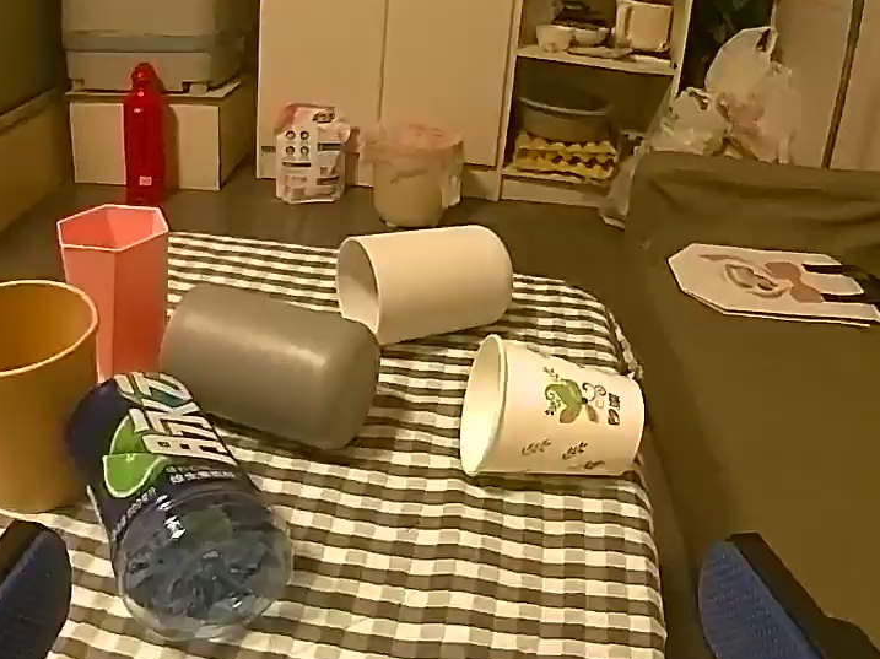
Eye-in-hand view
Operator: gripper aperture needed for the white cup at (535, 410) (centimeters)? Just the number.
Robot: 5.7
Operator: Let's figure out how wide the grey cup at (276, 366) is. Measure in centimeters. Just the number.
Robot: 6.7
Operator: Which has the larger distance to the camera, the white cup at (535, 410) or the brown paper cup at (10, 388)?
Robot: white cup
